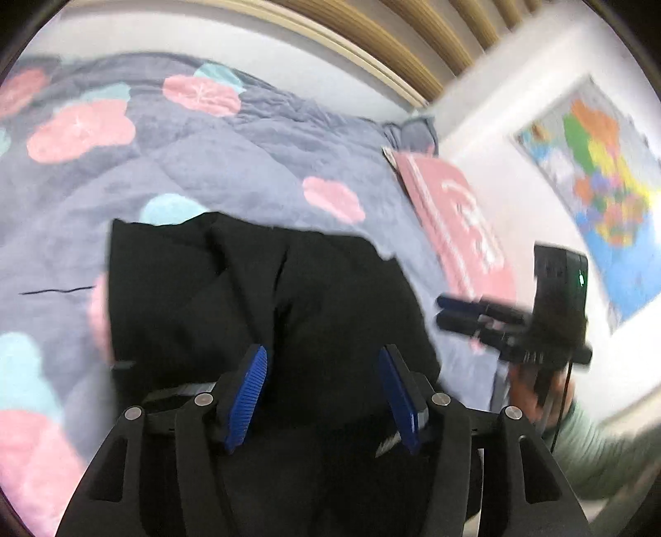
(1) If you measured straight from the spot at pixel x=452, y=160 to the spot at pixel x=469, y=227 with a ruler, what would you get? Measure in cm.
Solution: 42.3
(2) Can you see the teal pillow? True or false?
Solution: false
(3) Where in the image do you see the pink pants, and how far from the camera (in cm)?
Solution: not in frame
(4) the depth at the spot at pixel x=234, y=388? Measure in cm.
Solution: 8.3
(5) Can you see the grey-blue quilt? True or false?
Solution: true
